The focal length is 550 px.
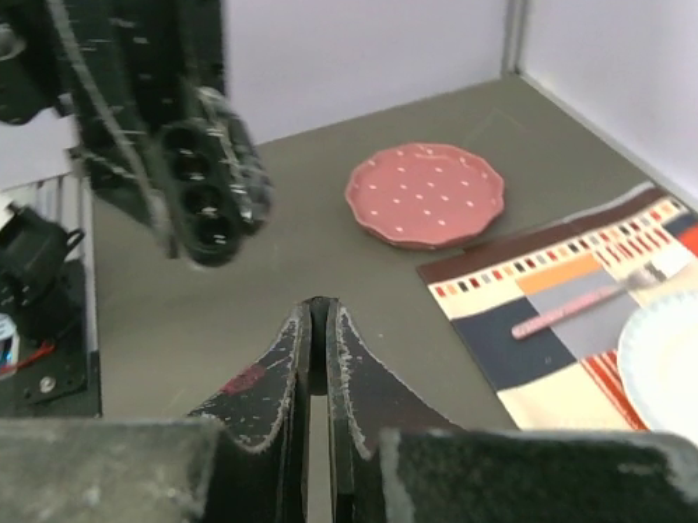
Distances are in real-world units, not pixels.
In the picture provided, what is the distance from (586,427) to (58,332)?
0.53 metres

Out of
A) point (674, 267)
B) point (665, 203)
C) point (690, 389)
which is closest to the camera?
point (690, 389)

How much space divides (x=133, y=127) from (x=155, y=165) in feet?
0.07

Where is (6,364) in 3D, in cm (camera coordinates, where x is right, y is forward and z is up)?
(-36.5, 57.4, -10.9)

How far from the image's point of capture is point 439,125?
32.78 inches

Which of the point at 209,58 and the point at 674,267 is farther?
the point at 674,267

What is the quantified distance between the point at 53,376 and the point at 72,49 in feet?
1.41

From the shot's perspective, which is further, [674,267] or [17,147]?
[17,147]

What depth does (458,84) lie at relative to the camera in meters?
0.95

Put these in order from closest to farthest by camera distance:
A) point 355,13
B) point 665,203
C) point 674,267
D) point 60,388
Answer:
point 60,388, point 674,267, point 665,203, point 355,13

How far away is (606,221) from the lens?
656mm

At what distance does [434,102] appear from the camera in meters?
0.88

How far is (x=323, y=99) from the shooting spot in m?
0.88

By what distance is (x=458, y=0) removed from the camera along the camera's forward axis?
0.85 m

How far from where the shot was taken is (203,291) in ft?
2.08

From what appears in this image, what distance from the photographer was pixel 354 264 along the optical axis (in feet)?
2.11

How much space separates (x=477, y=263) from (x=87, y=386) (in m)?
0.44

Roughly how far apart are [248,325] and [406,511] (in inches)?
22.65

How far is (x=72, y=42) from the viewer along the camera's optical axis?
222 mm

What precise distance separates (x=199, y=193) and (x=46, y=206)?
2.172 feet

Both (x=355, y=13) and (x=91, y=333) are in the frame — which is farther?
(x=355, y=13)

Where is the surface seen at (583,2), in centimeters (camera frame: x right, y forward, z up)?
(33.3, 76.6, 36.8)

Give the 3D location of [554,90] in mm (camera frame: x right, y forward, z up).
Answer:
(334, 886, 279)
